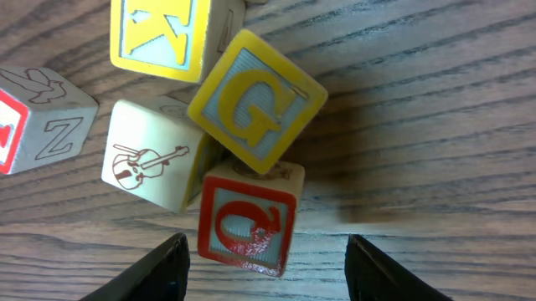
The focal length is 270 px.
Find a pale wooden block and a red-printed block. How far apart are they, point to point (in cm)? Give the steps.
Pale wooden block: at (47, 109), depth ≈ 9.7 cm
Red-printed block: at (249, 199), depth ≈ 8.2 cm
Offset across the image ≈ 8.0 cm
Depth offset = 9.7 - 8.2 = 1.5 cm
Distance = √(offset across the image² + depth offset²) = √(8.0² + 1.5²) = 8.1 cm
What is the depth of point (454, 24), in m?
0.089
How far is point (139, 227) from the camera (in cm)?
13.2
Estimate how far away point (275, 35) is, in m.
0.100
